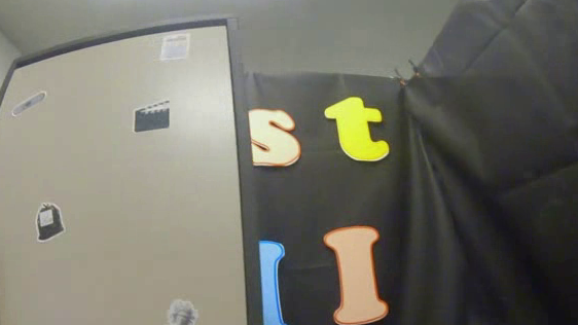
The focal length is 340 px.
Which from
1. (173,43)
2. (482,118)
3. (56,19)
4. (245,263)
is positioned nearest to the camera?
(245,263)

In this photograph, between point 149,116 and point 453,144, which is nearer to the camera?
point 149,116

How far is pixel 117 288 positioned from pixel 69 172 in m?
0.17

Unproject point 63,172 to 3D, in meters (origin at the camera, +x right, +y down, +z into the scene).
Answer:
(-0.260, -0.002, 0.321)

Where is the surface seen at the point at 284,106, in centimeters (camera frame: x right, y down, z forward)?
(-0.9, -21.5, 109.5)

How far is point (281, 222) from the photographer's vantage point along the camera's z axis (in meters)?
0.87

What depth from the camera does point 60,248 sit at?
0.28 m

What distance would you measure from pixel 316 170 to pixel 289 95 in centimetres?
34.0

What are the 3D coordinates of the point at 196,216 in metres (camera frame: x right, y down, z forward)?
(-0.088, 0.058, 0.303)

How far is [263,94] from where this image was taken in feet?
3.67

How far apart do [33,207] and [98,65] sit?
24.6 centimetres

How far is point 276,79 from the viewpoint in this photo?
116.8cm

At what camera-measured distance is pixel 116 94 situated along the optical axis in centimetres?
37.6

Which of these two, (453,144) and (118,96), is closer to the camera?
(118,96)

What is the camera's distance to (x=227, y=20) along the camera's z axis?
44.5cm

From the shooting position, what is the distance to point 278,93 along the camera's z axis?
1.13 meters

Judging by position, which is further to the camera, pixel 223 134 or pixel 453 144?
pixel 453 144

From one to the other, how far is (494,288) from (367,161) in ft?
1.82

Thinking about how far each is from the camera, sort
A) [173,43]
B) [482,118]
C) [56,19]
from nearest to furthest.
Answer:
[173,43] < [482,118] < [56,19]

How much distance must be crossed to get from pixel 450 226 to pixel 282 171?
0.52 m

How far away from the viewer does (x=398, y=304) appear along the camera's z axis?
31.06 inches

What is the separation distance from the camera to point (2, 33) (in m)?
1.48
